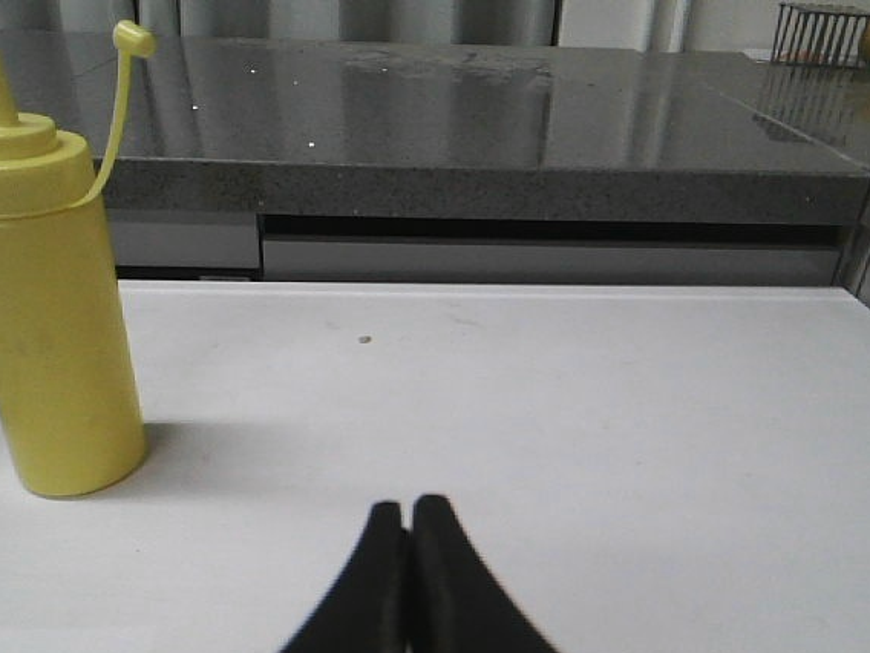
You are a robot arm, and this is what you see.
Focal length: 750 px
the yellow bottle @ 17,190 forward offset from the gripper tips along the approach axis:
19.7 centimetres.
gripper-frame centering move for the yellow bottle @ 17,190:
Left 15.5 centimetres, then up 2.5 centimetres.
